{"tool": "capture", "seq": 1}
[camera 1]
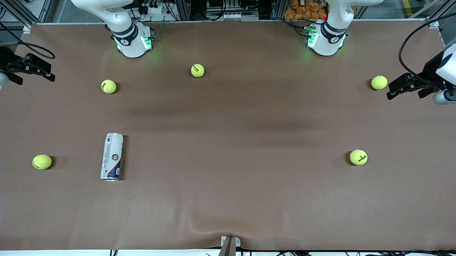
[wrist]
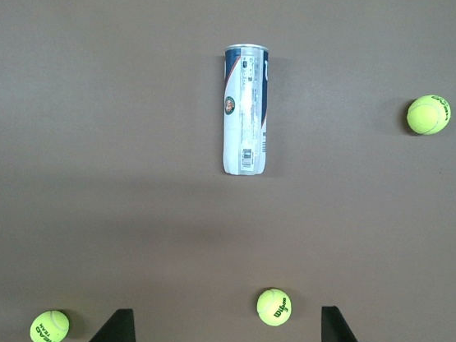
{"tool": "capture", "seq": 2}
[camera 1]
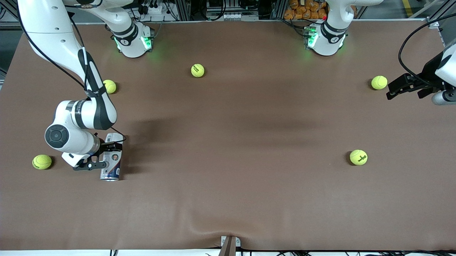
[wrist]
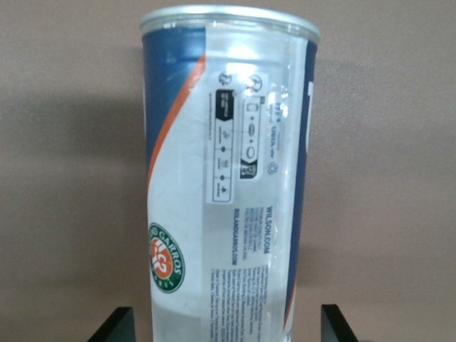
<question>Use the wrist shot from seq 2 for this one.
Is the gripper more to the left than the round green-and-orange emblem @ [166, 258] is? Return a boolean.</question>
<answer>false</answer>
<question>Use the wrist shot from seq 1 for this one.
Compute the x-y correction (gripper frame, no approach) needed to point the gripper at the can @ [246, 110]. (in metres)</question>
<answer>You'd go 0.009 meters to the right and 0.157 meters up.</answer>
